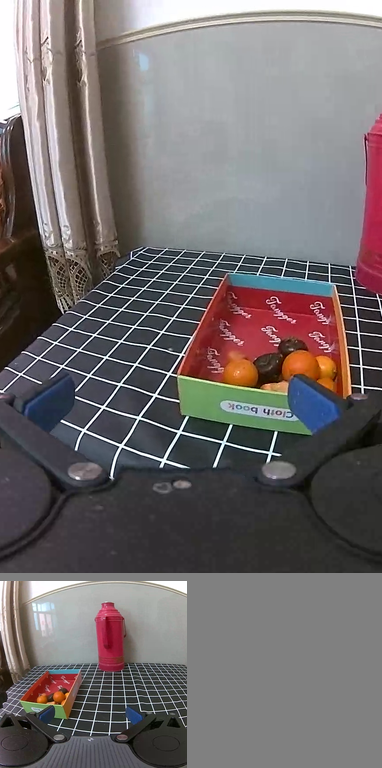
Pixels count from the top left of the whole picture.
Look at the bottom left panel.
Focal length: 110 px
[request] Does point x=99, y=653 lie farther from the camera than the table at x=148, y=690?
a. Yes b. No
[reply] a. Yes
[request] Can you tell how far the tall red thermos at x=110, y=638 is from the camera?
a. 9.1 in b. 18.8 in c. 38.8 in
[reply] b. 18.8 in
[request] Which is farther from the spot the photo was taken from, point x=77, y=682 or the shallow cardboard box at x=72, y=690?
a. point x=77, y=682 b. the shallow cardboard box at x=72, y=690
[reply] a. point x=77, y=682
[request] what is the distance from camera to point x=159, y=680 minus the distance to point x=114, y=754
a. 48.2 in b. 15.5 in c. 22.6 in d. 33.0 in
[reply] b. 15.5 in
